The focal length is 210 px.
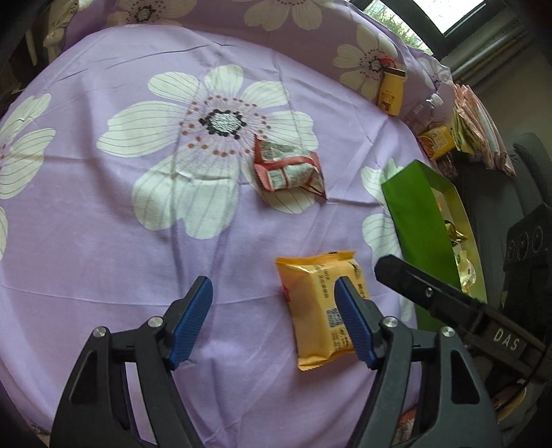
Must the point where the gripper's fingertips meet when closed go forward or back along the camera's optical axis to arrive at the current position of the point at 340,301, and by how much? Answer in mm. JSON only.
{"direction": "back", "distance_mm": 27}

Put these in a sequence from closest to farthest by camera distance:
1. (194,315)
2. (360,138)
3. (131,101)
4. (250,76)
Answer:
(194,315), (131,101), (250,76), (360,138)

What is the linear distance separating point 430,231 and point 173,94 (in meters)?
0.337

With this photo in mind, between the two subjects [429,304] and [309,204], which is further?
[309,204]

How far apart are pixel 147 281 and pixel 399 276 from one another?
15.9cm

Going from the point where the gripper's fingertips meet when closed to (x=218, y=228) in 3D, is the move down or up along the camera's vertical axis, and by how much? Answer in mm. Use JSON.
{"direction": "up", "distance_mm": 33}

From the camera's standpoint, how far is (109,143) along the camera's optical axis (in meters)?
0.130

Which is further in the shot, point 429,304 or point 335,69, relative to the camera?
point 335,69

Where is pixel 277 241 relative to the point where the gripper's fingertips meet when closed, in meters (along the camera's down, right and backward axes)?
(-0.023, 0.001, -0.043)

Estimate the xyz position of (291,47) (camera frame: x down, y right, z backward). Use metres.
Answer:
(-0.397, 0.032, -0.344)

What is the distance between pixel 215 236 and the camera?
15.2 centimetres

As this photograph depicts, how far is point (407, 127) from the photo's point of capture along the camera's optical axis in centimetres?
46.7

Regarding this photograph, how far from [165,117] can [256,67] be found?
193mm

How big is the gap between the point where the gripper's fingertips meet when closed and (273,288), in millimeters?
28

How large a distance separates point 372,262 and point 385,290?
0.120 feet

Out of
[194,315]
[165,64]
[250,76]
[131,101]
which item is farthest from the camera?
[250,76]

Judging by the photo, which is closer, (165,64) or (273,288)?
(273,288)

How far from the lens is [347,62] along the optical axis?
0.391m

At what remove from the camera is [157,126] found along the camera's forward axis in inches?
6.32

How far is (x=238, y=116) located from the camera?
8.27 inches

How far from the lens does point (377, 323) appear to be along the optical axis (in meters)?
0.073

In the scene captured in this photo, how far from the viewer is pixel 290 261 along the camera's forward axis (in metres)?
0.153

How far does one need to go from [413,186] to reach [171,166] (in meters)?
0.273

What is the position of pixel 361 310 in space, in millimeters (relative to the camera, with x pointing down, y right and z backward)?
(37, 37, -82)

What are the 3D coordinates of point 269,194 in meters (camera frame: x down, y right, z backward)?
(-0.029, -0.006, -0.188)

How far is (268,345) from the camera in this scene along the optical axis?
0.445 ft

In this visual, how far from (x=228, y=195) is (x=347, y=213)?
130mm
